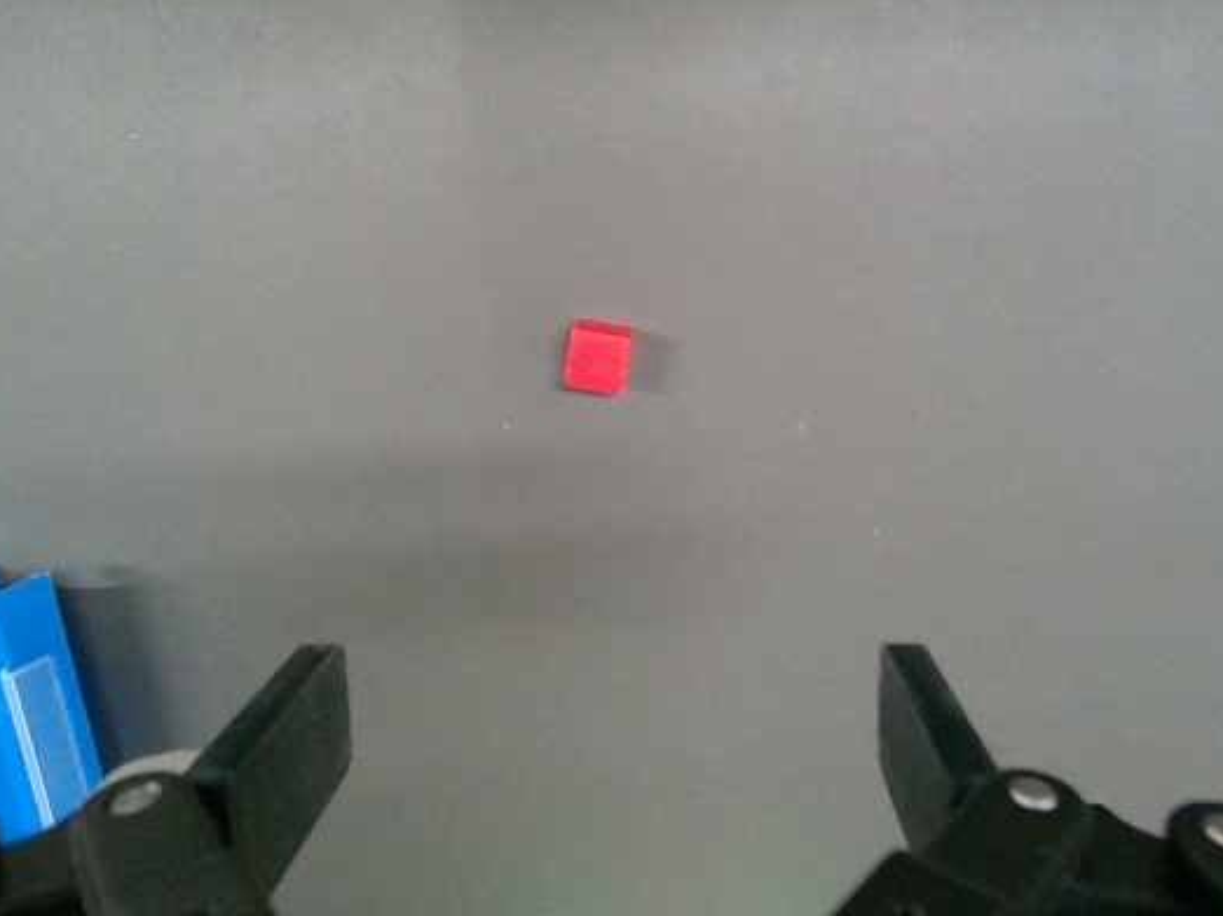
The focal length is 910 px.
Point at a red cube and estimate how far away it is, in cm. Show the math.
Position in the image: (598, 352)
Endpoints: (593, 393), (604, 323)
Span in the image = √((604 - 593)² + (393 - 323)²) = 71 px
Actual span ≈ 4.4 cm
Distance = focal length · actual span / span in the image = 910 · 4.4 / 71 = 56.4 cm
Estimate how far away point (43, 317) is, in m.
0.58
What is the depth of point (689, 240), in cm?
56.2
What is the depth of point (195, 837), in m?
0.10
